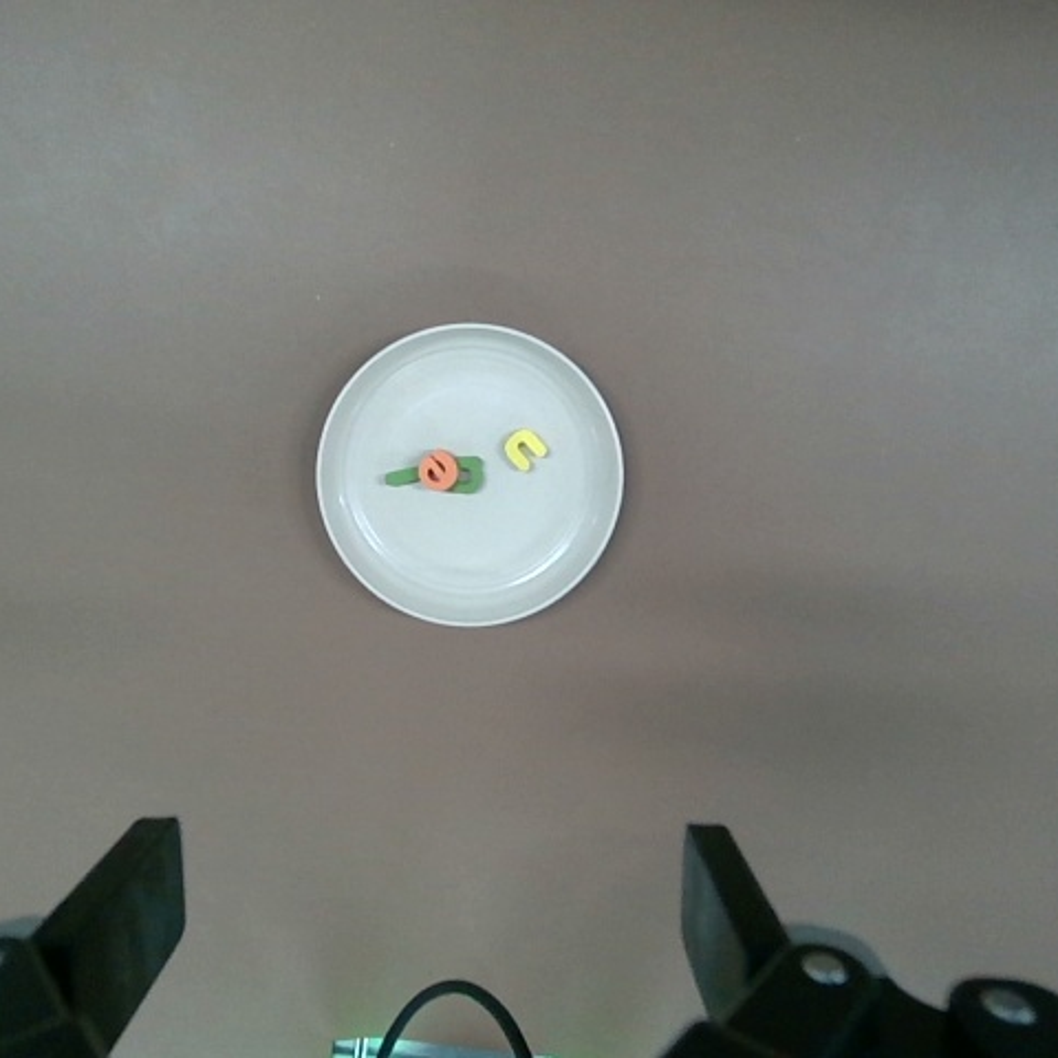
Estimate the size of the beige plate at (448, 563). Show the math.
Real span ~ 20.0 cm
Edges: (316, 476), (622, 476)
Span in pixels = 622 - 316 = 306 px
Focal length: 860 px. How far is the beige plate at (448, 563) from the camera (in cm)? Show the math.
Distance from the camera = focal length * real span / span in pixels = 860 * 20.0 / 306 = 56.2 cm
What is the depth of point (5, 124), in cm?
54.0
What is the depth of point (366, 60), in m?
0.53
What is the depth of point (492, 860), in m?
0.63
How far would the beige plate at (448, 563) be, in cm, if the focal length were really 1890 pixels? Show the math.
Distance from the camera = focal length * real span / span in pixels = 1890 * 20.0 / 306 = 123.5 cm
